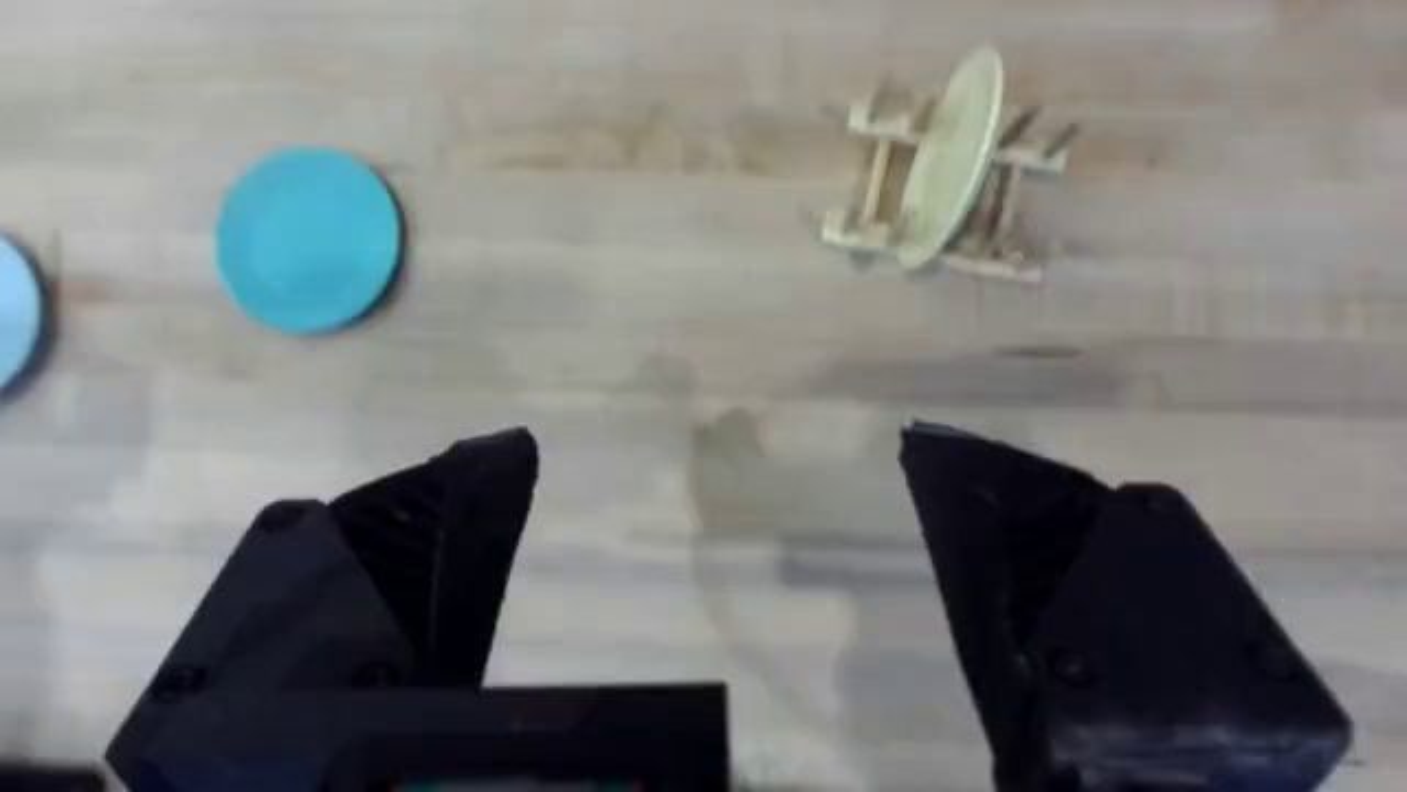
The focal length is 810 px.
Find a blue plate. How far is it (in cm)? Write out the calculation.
Position in the image: (311, 218)
Opposite edges: (218, 242), (401, 242)
Span in pixels = 401 - 218 = 183 px
Real span ≈ 11.5 cm
Depth = focal length · real span / span in pixels = 810 · 11.5 / 183 = 50.9 cm
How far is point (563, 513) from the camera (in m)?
0.482
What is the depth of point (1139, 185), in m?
0.473
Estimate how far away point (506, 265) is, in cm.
49.0
